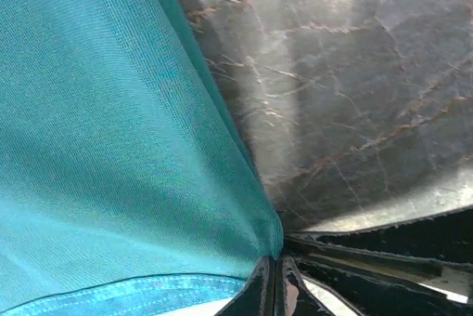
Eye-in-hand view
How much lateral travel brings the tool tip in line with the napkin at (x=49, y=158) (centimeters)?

left by 7.9 cm

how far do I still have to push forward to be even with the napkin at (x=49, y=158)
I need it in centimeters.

approximately 2.4 cm

